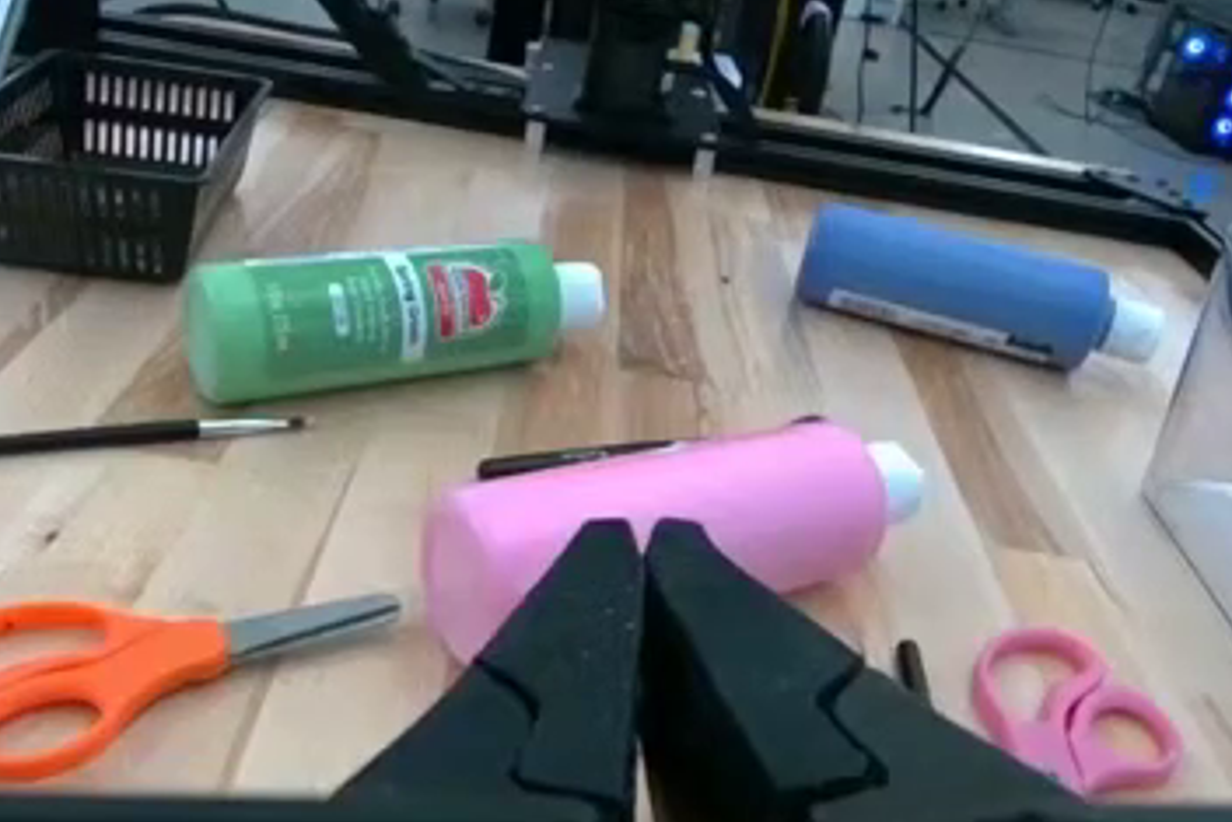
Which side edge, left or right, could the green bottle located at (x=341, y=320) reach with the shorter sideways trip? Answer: left
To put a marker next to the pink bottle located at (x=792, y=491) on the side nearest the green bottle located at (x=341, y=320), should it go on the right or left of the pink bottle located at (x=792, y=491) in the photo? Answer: left
